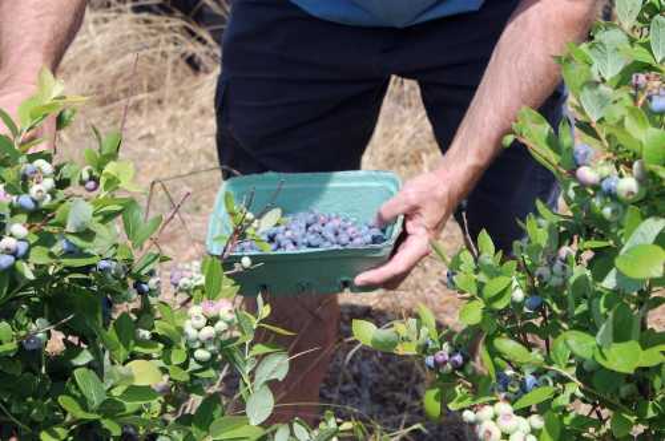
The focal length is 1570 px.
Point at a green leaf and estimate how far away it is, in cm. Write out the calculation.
Position in the image: (514, 351)
Endpoints: (494, 340), (536, 360)
Apparent span = sqrt((536 - 494)**2 + (360 - 340)**2) = 47 px
Real span ~ 3.5 cm
Distance from the camera = focal length * real span / apparent span = 1570 * 3.5 / 47 = 116.9 cm
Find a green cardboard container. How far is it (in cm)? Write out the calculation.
Position in the image: (306, 198)
Endpoints: (209, 251), (400, 218)
Apparent span = sqrt((400 - 209)**2 + (251 - 218)**2) = 194 px
Real span ~ 20.4 cm
Distance from the camera = focal length * real span / apparent span = 1570 * 20.4 / 194 = 165.1 cm
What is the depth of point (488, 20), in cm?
184.0
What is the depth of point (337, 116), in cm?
195.7
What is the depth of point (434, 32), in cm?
184.4
